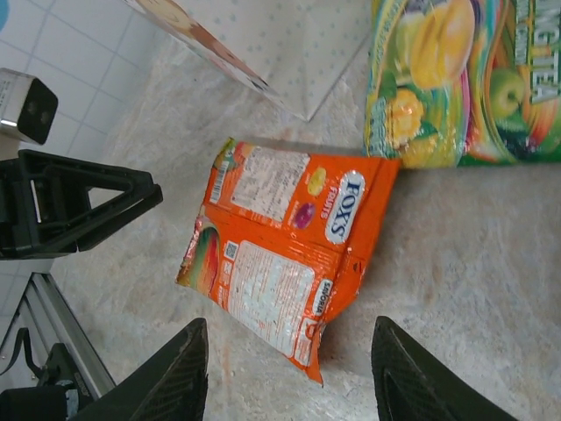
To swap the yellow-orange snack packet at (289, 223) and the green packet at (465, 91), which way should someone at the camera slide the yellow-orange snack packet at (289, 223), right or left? right
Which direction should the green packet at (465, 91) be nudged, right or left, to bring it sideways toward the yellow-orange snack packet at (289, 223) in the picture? left
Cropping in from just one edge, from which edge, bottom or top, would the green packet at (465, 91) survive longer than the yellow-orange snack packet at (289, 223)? bottom
